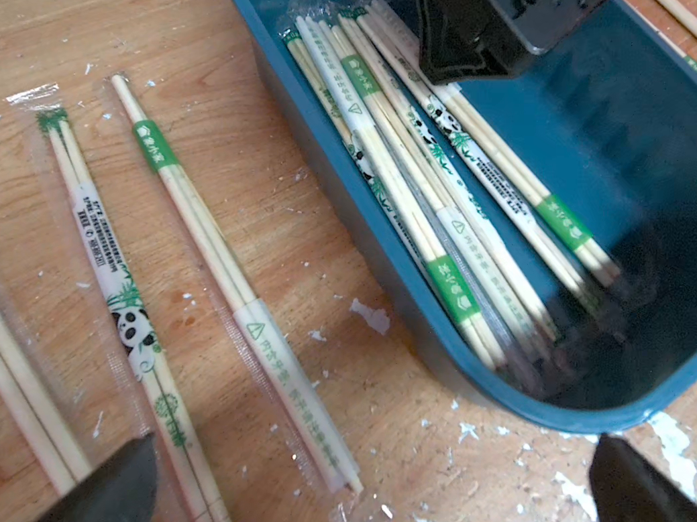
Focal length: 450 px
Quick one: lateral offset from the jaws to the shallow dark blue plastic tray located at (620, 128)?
right 129 millimeters
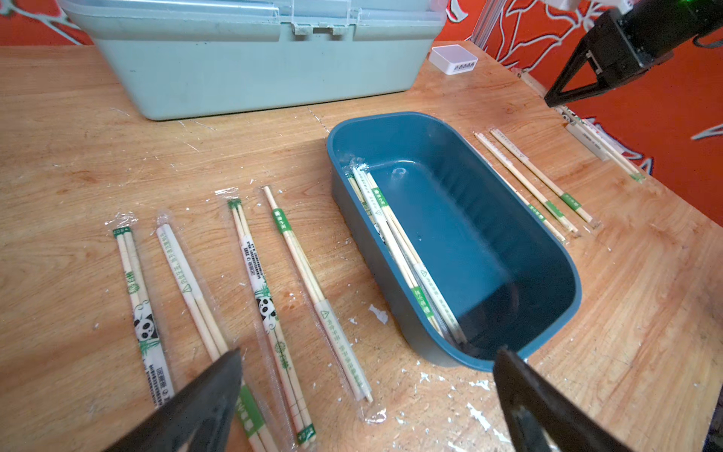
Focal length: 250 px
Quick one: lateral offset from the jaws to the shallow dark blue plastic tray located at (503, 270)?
right 150 millimeters
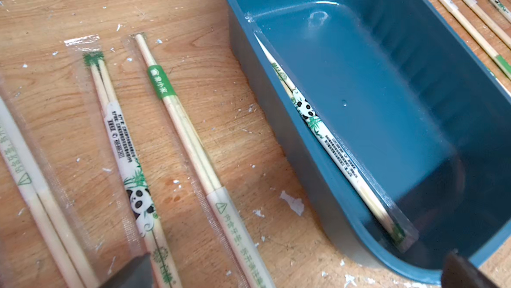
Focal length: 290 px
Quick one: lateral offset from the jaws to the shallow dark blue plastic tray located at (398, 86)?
right 98 millimeters
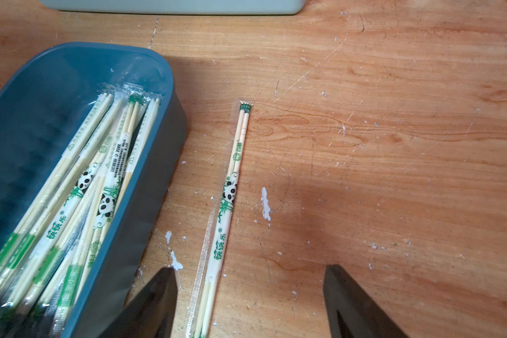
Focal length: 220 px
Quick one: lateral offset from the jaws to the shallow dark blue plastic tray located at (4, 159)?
left 233 millimeters
